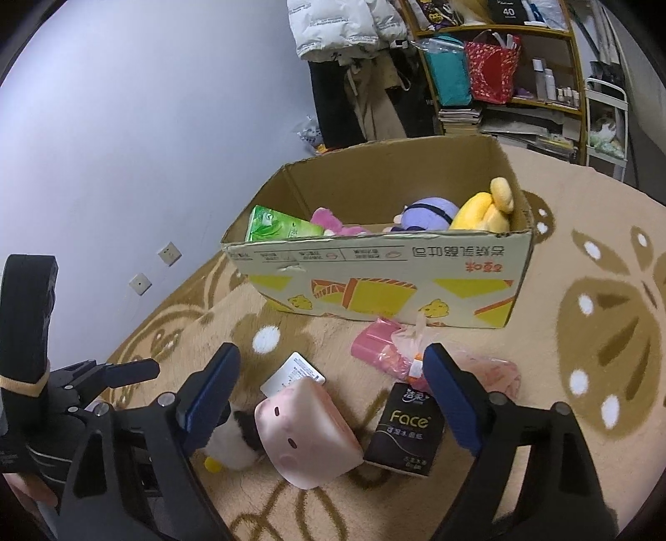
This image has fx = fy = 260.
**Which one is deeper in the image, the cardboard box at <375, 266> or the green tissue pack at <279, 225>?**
The green tissue pack

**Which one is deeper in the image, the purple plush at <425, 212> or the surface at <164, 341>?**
The surface at <164, 341>

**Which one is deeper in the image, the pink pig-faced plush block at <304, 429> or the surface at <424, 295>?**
The surface at <424, 295>

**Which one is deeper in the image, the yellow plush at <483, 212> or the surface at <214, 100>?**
The surface at <214, 100>

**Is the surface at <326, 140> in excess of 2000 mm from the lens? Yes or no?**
No

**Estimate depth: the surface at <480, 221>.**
Around 14.8 cm

